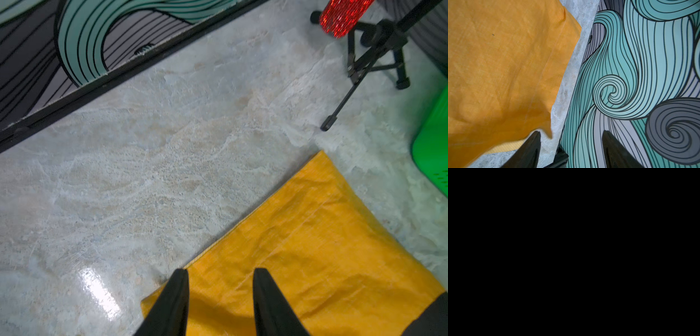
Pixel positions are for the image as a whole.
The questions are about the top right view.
Q1. I need to center on the pillowcase seen at (491,65). Shift left or right? Answer in a sentence.
A1. Compared with the jaws, the pillowcase seen at (491,65) is off to the left.

Q2. How far forward until the jaws are level with the pillowcase seen at (491,65)? A rough figure will do. Answer in a sentence.
A2. Ignoring sideways offset, the pillowcase seen at (491,65) is ahead of the fingertips along the tool axis by 6 centimetres.

Q3. Relative to the claw's center line in the wrist camera, how far up or down is the pillowcase seen at (491,65)? A rough figure will do. Answer in a sentence.
A3. According to the wrist camera, the pillowcase seen at (491,65) sits relative to the claw's center line at 5 centimetres up.

